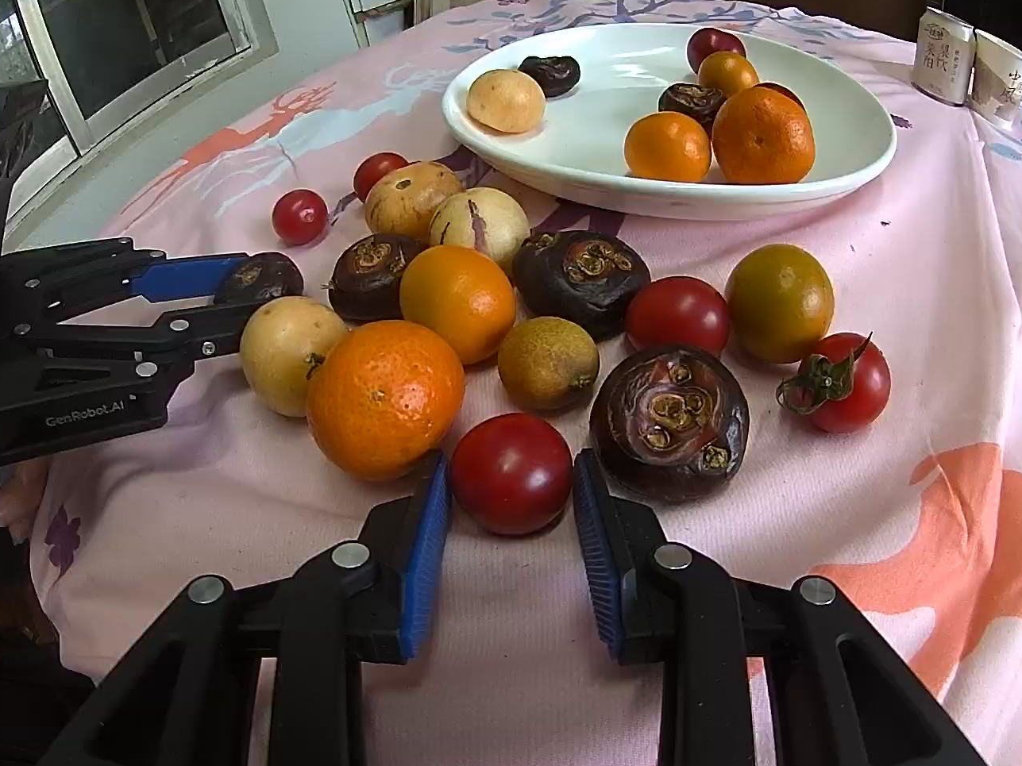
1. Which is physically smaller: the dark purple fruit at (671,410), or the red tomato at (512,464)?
The red tomato
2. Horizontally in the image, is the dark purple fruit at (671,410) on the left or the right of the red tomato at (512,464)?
Right
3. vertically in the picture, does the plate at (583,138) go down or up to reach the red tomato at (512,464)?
Down
